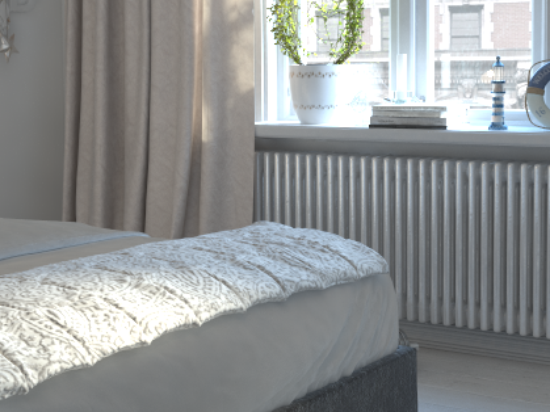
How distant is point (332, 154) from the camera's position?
403cm

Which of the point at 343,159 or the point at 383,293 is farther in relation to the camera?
the point at 343,159

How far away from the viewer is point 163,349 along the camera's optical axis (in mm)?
1951

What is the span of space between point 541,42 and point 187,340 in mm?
2210

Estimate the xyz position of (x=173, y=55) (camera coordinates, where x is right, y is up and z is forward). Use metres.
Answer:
(-0.37, 0.55, 4.20)

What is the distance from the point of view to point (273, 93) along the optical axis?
4.32 m

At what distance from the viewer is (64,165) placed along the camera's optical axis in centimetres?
443

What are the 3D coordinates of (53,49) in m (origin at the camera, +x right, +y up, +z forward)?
(-0.92, 0.65, 4.76)

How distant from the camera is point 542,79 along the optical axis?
3.64m

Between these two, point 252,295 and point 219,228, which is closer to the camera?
point 252,295

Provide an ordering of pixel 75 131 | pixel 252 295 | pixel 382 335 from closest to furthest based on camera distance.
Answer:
pixel 252 295
pixel 382 335
pixel 75 131

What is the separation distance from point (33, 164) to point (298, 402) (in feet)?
8.76

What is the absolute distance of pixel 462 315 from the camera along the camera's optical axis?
3823 mm

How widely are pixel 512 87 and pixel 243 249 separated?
1.80 m

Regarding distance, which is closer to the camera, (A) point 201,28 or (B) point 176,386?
(B) point 176,386

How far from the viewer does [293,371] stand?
2.20 metres

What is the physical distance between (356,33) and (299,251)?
5.68ft

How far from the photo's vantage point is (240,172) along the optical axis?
13.6ft

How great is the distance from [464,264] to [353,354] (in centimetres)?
142

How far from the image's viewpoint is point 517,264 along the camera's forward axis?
3733mm

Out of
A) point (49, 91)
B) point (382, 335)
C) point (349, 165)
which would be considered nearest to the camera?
point (382, 335)

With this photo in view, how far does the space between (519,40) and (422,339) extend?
1.06 metres

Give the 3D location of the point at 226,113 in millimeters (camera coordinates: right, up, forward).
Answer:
(-173, 330, 4131)
